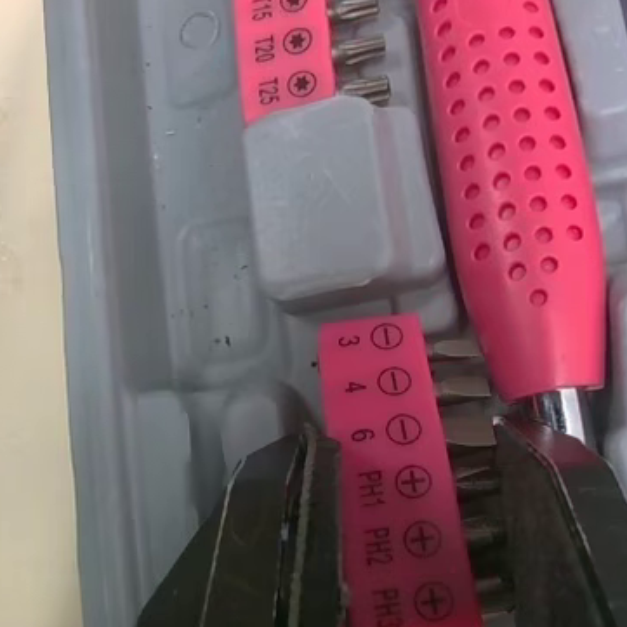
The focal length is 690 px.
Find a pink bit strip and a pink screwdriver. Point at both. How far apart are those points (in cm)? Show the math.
Pink bit strip: pixel (396, 381), depth ≈ 9.5 cm
Pink screwdriver: pixel (518, 188), depth ≈ 9.8 cm
Difference in the image plane ≈ 3.3 cm
Depth difference = 9.8 − 9.5 = 0.3 cm
Straight-line distance = √(difference in the image plane² + depth difference²) = √(3.3² + 0.3²) = 3.3 cm
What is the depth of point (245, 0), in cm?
11.3
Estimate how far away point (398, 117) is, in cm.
10.5
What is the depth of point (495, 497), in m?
0.094
